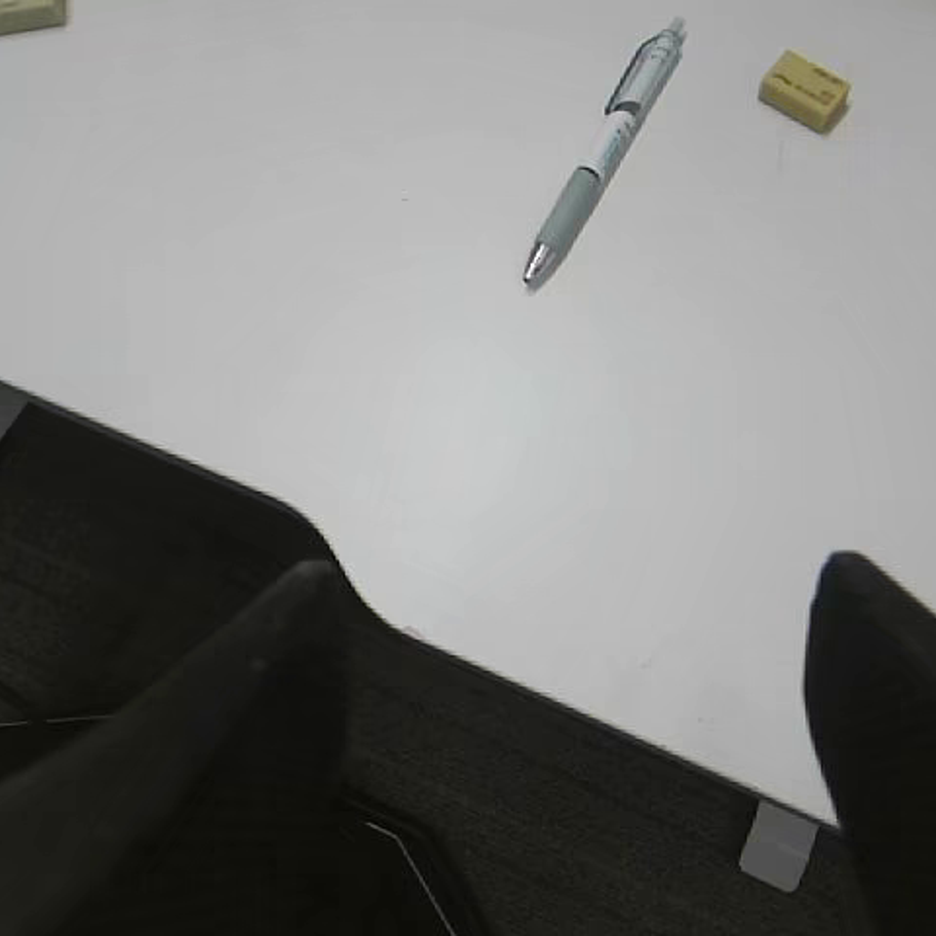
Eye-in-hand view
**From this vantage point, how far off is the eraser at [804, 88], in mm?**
397 mm

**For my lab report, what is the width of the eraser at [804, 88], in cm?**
2.5 cm

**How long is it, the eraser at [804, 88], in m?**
0.036 m

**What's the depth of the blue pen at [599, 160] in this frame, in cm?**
38.3 cm

